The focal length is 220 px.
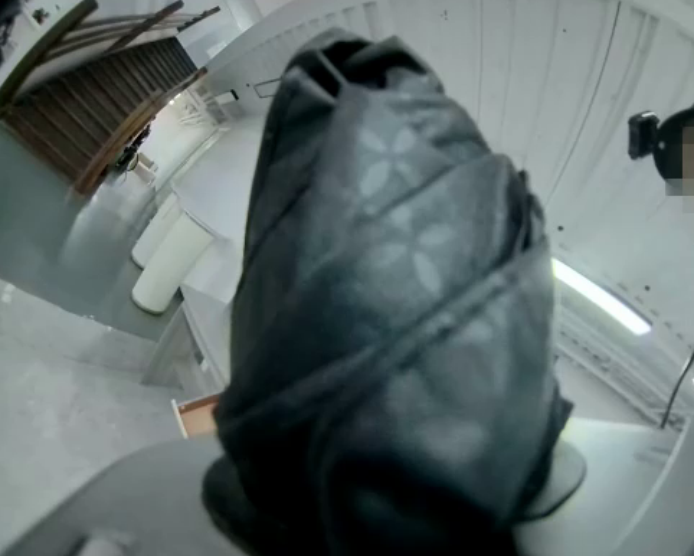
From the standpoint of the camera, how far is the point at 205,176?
295.0 cm

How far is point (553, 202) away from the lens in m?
1.276

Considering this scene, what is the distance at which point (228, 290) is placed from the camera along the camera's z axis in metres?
1.656

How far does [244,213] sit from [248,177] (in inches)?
24.33

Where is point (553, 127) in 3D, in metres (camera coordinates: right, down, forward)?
(1.271, -1.054, 0.892)

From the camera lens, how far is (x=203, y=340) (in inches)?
34.45

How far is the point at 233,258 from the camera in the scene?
1791mm

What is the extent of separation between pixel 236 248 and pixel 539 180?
2.560 metres

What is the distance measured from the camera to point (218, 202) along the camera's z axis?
235.5 cm

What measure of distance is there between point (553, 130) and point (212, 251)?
113.16 inches

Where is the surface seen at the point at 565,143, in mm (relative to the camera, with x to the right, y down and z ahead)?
(1375, -969, 896)

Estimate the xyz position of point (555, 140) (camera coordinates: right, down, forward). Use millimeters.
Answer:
(1332, -1000, 946)

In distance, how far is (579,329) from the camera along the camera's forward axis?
5.885ft

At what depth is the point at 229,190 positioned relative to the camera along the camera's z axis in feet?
7.812

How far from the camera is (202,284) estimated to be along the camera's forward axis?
1820 mm

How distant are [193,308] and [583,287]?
2619 millimetres
